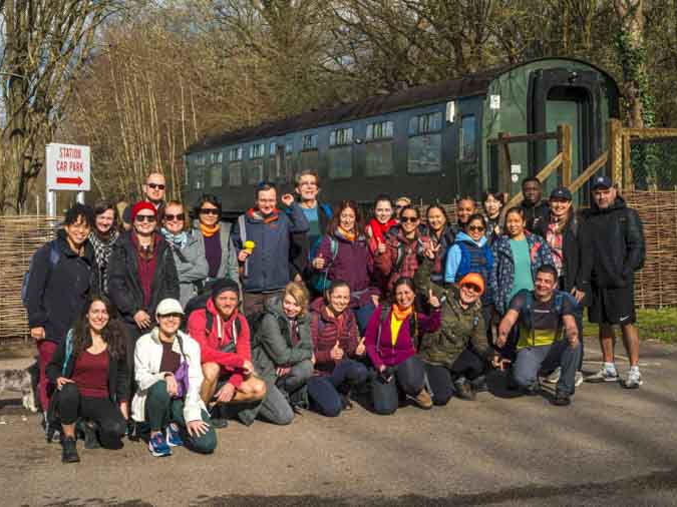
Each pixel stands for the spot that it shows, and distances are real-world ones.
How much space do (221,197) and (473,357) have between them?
20886mm

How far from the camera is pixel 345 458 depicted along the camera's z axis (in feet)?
21.1

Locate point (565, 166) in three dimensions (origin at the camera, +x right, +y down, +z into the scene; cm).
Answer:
(310, -119, 1354)

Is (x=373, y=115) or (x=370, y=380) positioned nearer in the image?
(x=370, y=380)

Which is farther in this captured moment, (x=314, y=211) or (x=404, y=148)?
(x=404, y=148)

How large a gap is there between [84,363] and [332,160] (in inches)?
564

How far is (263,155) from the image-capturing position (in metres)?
24.8

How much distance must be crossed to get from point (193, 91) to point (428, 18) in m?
9.98

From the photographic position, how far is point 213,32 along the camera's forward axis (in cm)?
3535

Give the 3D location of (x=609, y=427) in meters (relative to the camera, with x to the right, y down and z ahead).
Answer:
(1.97, 1.26, 7.19)

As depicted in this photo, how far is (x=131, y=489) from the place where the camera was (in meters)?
5.74

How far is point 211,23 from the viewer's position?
117 ft

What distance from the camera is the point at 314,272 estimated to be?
352 inches

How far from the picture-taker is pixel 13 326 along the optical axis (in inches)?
471

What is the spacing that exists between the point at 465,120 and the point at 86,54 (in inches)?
243

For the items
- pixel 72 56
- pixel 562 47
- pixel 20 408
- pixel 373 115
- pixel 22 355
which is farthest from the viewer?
pixel 562 47

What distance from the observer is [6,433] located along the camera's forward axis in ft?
24.0

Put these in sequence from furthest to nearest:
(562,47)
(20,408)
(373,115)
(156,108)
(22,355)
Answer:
(156,108), (562,47), (373,115), (22,355), (20,408)

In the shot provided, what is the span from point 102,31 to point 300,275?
21.5 m

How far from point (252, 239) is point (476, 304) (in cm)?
200

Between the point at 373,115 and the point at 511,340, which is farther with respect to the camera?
the point at 373,115

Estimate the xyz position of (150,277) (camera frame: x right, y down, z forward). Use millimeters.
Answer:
(-1424, 179, 7563)

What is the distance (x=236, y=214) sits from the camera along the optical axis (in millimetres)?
27150
